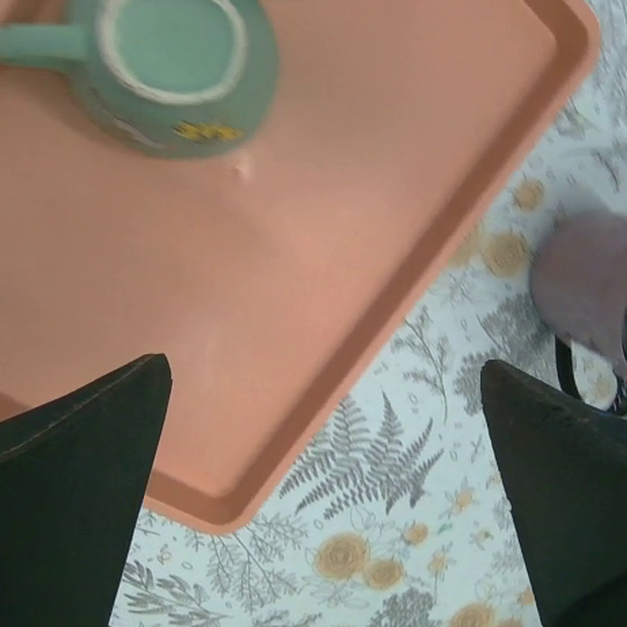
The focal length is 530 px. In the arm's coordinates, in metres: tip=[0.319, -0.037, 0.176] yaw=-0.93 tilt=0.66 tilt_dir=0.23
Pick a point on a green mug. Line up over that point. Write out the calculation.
Green mug: at (177, 57)
Where the gripper would land: (246, 267)
Offset right in the picture ~ -0.031 m
Offset up in the picture ~ 0.092 m
Picture right, in the arm's axes = (cos(yaw), sin(yaw)) = (cos(-0.93), sin(-0.93)) = (0.598, -0.802)
Picture up, in the arm's axes = (-sin(yaw), cos(yaw)) = (0.802, 0.598)
Move = offset right * picture right + offset up * picture up = -0.031 * (0.598, -0.802) + 0.092 * (0.802, 0.598) = (0.055, 0.080) m
Goal = tip + move = (0.319, -0.037) + (0.055, 0.080) = (0.374, 0.043) m
Distance to move = sqrt(0.055**2 + 0.080**2) = 0.097 m
Lined up already (within 0.02 m)? 0.097 >= 0.02, so no
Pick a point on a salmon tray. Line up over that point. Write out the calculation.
Salmon tray: at (339, 234)
Where the gripper would land: (246, 267)
Offset right in the picture ~ 0.050 m
Offset up in the picture ~ 0.017 m
Picture right, in the arm's axes = (cos(yaw), sin(yaw)) = (cos(-0.93), sin(-0.93)) = (0.598, -0.802)
Picture up, in the arm's axes = (-sin(yaw), cos(yaw)) = (0.802, 0.598)
Move = offset right * picture right + offset up * picture up = 0.050 * (0.598, -0.802) + 0.017 * (0.802, 0.598) = (0.044, -0.030) m
Goal = tip + move = (0.319, -0.037) + (0.044, -0.030) = (0.363, -0.067) m
Distance to move = sqrt(0.044**2 + (-0.030)**2) = 0.053 m
Lined up already (within 0.02 m)? 0.053 >= 0.02, so no
